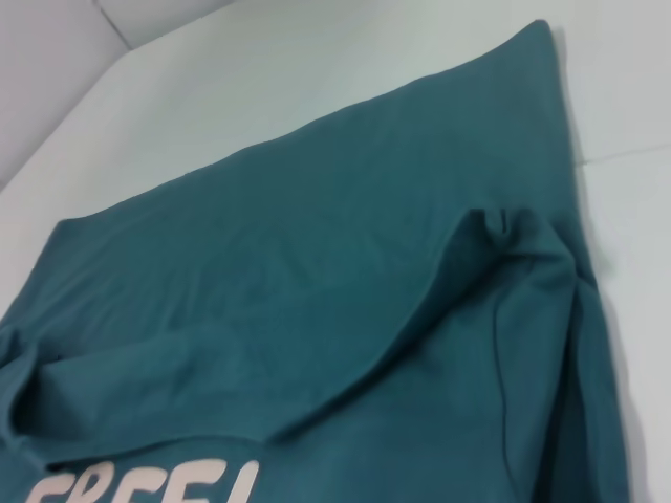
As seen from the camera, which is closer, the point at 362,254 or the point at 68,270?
the point at 362,254

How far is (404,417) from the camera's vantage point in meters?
0.30

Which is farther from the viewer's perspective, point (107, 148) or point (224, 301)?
point (107, 148)

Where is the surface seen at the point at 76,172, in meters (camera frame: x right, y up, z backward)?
(-0.342, 0.105, -0.825)

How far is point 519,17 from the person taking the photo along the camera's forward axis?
1.725ft

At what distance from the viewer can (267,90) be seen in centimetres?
69.0

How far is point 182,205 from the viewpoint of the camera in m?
0.59

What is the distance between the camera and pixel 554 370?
272mm

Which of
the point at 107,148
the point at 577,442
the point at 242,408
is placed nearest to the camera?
the point at 577,442

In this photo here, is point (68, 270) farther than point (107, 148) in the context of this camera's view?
No

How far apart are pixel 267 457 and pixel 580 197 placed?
21.6 centimetres

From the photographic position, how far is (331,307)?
0.38 m

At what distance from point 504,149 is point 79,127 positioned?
0.76 m

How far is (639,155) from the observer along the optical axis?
1.140ft

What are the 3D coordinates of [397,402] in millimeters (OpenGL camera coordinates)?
(27, -72, -305)

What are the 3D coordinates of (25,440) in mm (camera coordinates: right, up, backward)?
(-218, -129, -443)

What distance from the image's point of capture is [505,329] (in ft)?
0.99

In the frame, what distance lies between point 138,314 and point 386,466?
0.910 feet

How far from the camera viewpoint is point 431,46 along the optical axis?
0.57 m

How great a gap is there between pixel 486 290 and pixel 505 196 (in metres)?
0.08

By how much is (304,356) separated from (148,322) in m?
0.17

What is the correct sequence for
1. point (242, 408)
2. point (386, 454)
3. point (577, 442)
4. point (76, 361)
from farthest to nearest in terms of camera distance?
1. point (76, 361)
2. point (242, 408)
3. point (386, 454)
4. point (577, 442)

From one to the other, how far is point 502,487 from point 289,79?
0.53 m
